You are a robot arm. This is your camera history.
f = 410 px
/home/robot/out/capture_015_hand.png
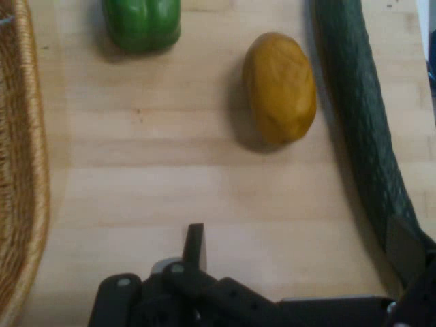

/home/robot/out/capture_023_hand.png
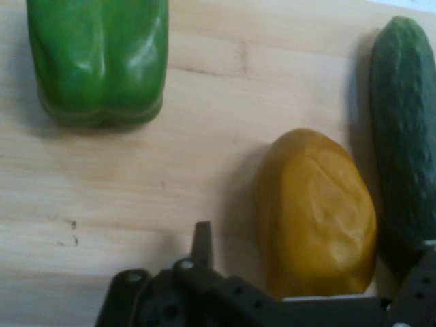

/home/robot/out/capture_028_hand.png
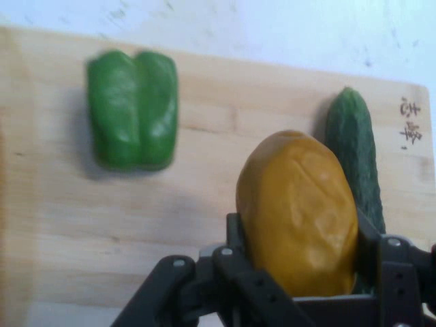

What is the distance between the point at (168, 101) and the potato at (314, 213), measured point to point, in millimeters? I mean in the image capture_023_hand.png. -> 107
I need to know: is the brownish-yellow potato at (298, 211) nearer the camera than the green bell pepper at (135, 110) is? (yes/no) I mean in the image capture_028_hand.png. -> yes
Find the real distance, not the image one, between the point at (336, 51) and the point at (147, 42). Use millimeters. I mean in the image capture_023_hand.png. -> 135
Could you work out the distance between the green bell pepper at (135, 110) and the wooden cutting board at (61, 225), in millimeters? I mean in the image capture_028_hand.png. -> 107
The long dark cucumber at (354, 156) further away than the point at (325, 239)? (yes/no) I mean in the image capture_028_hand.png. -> yes
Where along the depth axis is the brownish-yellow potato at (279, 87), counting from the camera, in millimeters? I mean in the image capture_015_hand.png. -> 312
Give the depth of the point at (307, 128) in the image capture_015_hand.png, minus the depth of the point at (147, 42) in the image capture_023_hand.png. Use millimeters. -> 137
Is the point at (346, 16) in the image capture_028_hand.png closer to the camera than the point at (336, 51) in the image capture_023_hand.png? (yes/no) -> no
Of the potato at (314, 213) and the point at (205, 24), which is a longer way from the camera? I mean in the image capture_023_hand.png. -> point at (205, 24)
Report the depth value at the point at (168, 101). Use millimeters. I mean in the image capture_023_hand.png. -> 238
